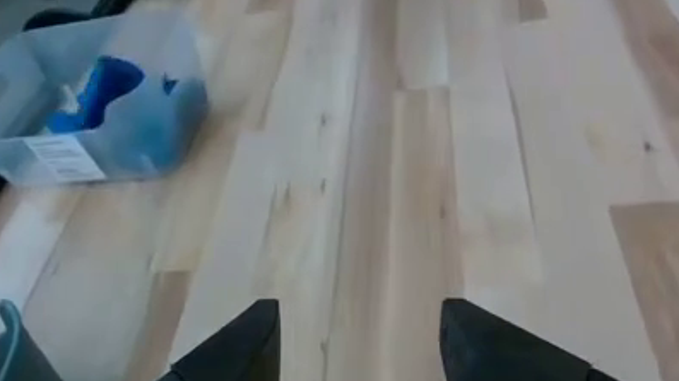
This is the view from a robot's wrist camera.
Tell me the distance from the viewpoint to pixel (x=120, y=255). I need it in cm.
39.6 centimetres

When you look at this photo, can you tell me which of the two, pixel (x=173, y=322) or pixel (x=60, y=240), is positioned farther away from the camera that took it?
pixel (x=60, y=240)

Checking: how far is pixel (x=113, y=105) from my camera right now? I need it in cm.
40.1 centimetres

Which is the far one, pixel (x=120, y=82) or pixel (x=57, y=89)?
pixel (x=57, y=89)

